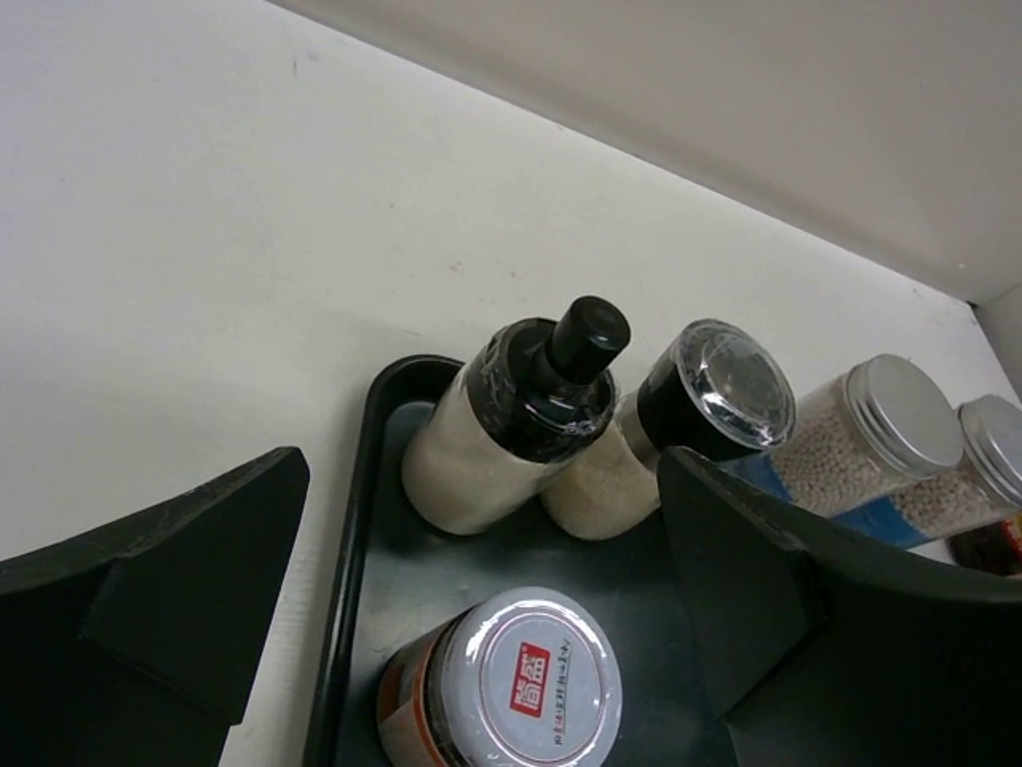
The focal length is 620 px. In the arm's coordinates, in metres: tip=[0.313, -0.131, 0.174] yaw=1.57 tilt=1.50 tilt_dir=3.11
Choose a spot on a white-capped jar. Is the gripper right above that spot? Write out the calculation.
White-capped jar: pixel (978, 494)
Where the gripper would land: (337, 612)
Offset right in the picture ≈ 0.277 m
Offset up in the picture ≈ 0.061 m
Picture right, in the arm's axes = (cos(yaw), sin(yaw)) = (cos(1.57), sin(1.57)) = (0.001, 1.000)
Picture up, in the arm's axes = (-sin(yaw), cos(yaw)) = (-1.000, 0.001)
Move = offset right * picture right + offset up * picture up = 0.277 * (0.001, 1.000) + 0.061 * (-1.000, 0.001) = (-0.061, 0.277) m
Goal = tip + move = (0.313, -0.131) + (-0.061, 0.277) = (0.252, 0.146) m
Length of the move = sqrt((-0.061)^2 + 0.277^2) = 0.284 m
Lined up (within 0.02 m)? 0.284 >= 0.02, so no
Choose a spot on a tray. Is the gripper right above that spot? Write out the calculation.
Tray: pixel (409, 576)
Where the gripper would land: (337, 612)
Offset right in the picture ≈ 0.036 m
Offset up in the picture ≈ 0.027 m
Picture right, in the arm's axes = (cos(yaw), sin(yaw)) = (cos(1.57), sin(1.57)) = (0.001, 1.000)
Picture up, in the arm's axes = (-sin(yaw), cos(yaw)) = (-1.000, 0.001)
Move = offset right * picture right + offset up * picture up = 0.036 * (0.001, 1.000) + 0.027 * (-1.000, 0.001) = (-0.027, 0.036) m
Goal = tip + move = (0.313, -0.131) + (-0.027, 0.036) = (0.286, -0.095) m
Length of the move = sqrt((-0.027)^2 + 0.036^2) = 0.045 m
Lined up (within 0.02 m)? 0.045 >= 0.02, so no
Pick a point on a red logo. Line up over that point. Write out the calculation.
Red logo: pixel (534, 659)
Where the gripper would land: (337, 612)
Offset right in the picture ≈ 0.051 m
Offset up in the picture ≈ -0.027 m
Picture right, in the arm's axes = (cos(yaw), sin(yaw)) = (cos(1.57), sin(1.57)) = (0.001, 1.000)
Picture up, in the arm's axes = (-sin(yaw), cos(yaw)) = (-1.000, 0.001)
Move = offset right * picture right + offset up * picture up = 0.051 * (0.001, 1.000) + (-0.027) * (-1.000, 0.001) = (0.027, 0.051) m
Goal = tip + move = (0.313, -0.131) + (0.027, 0.051) = (0.340, -0.080) m
Length of the move = sqrt(0.027^2 + 0.051^2) = 0.058 m
Lined up already (within 0.02 m)? 0.058 >= 0.02, so no
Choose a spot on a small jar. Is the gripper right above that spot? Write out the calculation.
Small jar: pixel (879, 432)
Where the gripper would land: (337, 612)
Offset right in the picture ≈ 0.192 m
Offset up in the picture ≈ 0.067 m
Picture right, in the arm's axes = (cos(yaw), sin(yaw)) = (cos(1.57), sin(1.57)) = (0.001, 1.000)
Picture up, in the arm's axes = (-sin(yaw), cos(yaw)) = (-1.000, 0.001)
Move = offset right * picture right + offset up * picture up = 0.192 * (0.001, 1.000) + 0.067 * (-1.000, 0.001) = (-0.067, 0.192) m
Goal = tip + move = (0.313, -0.131) + (-0.067, 0.192) = (0.246, 0.061) m
Length of the move = sqrt((-0.067)^2 + 0.192^2) = 0.203 m
Lined up (within 0.02 m)? 0.203 >= 0.02, so no
